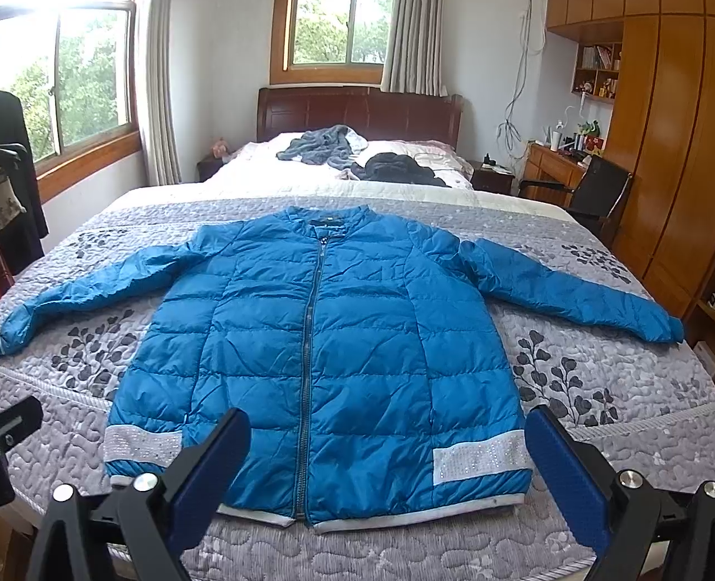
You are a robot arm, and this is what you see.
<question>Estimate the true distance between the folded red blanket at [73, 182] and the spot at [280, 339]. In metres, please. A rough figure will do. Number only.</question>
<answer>not found</answer>
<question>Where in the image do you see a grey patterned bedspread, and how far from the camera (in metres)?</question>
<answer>[626, 393], 0.25 m</answer>
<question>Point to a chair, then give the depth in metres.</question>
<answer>[598, 193], 1.65 m</answer>
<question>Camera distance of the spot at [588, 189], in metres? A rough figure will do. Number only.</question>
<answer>1.75</answer>
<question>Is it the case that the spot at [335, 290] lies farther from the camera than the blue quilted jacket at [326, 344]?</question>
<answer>yes</answer>
